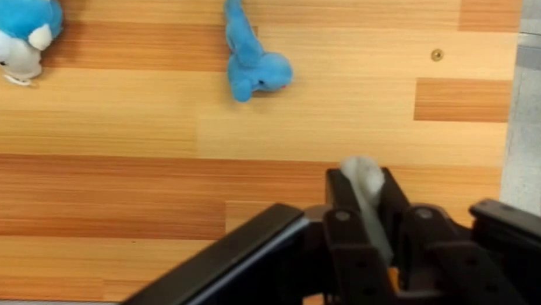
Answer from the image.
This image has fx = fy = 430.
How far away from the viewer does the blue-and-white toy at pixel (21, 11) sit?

Approx. 27.0 cm

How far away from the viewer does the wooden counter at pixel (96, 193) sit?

Approx. 32.8 cm

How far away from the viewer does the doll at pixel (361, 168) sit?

Approx. 16.0 cm

